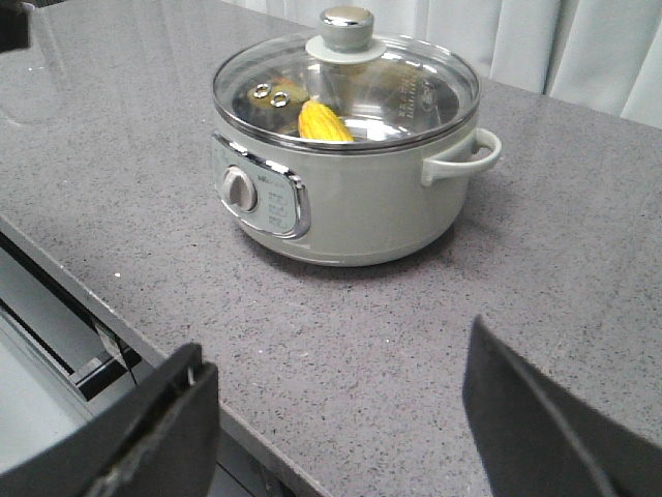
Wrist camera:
Q1. The round knob at (238, 191) is where the pot at (364, 201) has to end up. Which way does it move, left or right?
A1. Left

Q2. Estimate from the photo: is the corn at (318, 121) more than 87cm from the gripper's fingertips in a straight line? Reply YES or NO.
A2. NO

Q3. In the frame, which way do you look from the corn at (318, 121) to find the pot at (364, 201): down or up?
A3. Down

